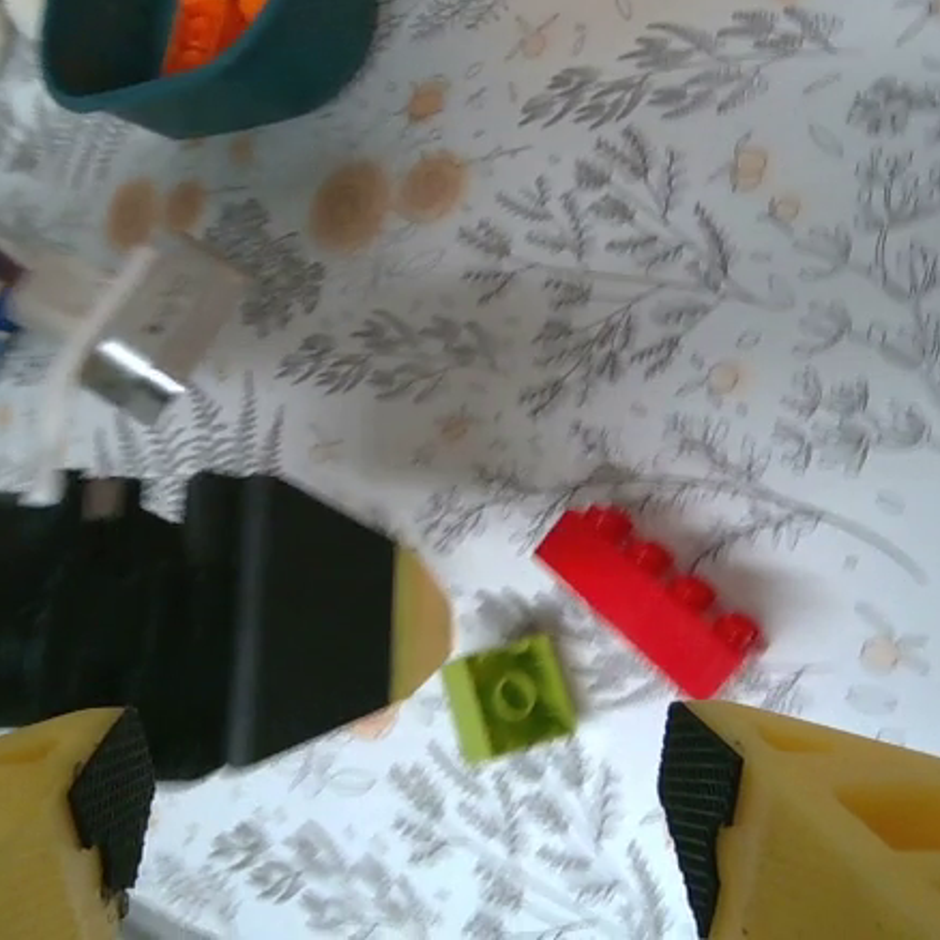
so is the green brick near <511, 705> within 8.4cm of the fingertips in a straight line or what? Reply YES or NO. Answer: NO
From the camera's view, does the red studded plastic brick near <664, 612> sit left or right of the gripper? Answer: right
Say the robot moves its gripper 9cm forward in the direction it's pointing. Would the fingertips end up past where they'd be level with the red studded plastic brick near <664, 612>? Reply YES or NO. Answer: NO
